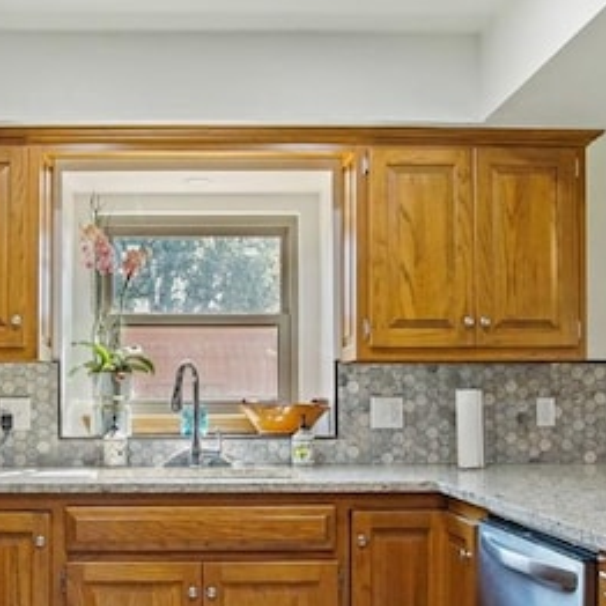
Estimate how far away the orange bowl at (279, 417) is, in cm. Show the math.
Edge pixels: (241, 409), (329, 406)
Actual span ≈ 32.6 cm
Apparent span = √((329 − 241)² + (409 − 406)²) = 88 px
Focal length ≈ 760 px
Depth = focal length × actual span ÷ apparent span = 760 × 32.6 ÷ 88 = 281.5 cm
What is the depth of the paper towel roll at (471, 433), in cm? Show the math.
Edge pixels: (469, 388), (471, 469)
Actual span ≈ 28.7 cm
Apparent span = √((471 − 469)² + (469 − 388)²) = 81 px
Depth = focal length × actual span ÷ apparent span = 760 × 28.7 ÷ 81 = 269.3 cm
